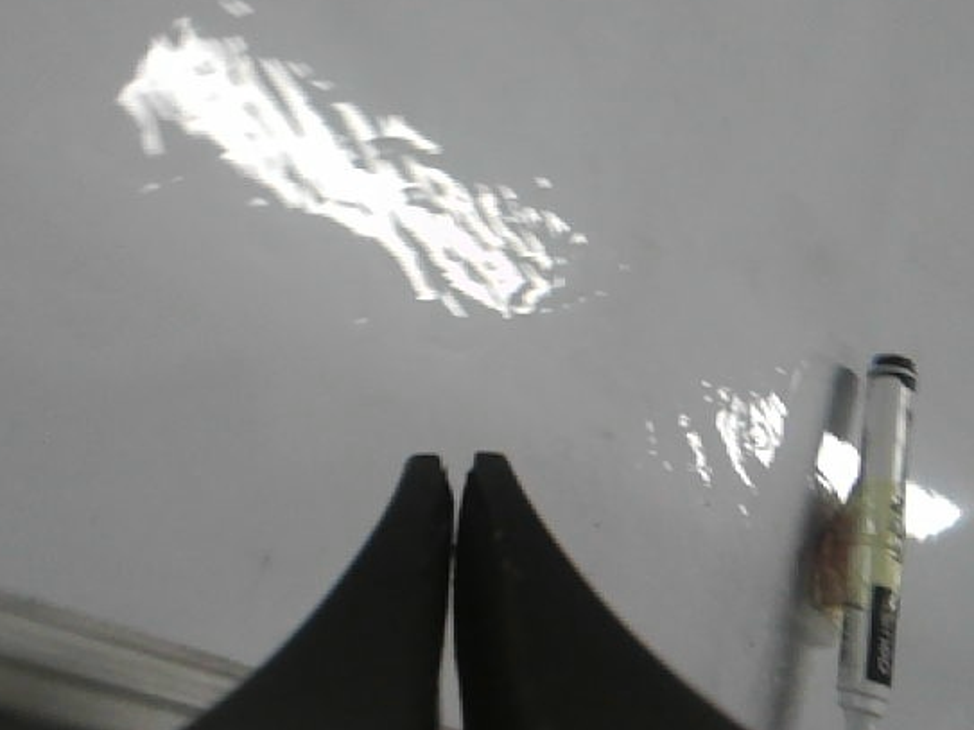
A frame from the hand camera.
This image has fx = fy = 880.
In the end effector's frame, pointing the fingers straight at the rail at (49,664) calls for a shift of 0.077 metres left and 0.057 metres down.
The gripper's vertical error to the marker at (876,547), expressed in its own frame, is 0.109 metres down.
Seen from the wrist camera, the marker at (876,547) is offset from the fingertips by 0.133 metres right.
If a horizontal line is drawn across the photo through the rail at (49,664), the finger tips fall above it.
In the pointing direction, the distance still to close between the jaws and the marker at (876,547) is 0.133 metres.
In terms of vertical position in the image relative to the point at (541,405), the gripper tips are further down.
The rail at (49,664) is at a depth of 0.168 metres.
